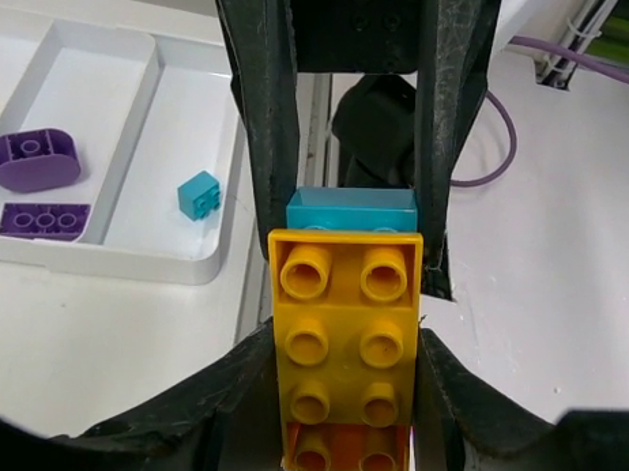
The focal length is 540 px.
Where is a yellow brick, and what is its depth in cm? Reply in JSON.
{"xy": [346, 287], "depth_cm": 11.7}
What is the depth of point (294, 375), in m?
0.125
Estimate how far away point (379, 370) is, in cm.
12.5
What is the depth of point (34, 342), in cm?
40.3
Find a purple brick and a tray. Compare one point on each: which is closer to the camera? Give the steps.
Purple brick: at (34, 161), depth ~ 43.2 cm
Tray: at (143, 101), depth ~ 53.3 cm
Depths: 43.2 < 53.3
Closer to the camera: purple brick
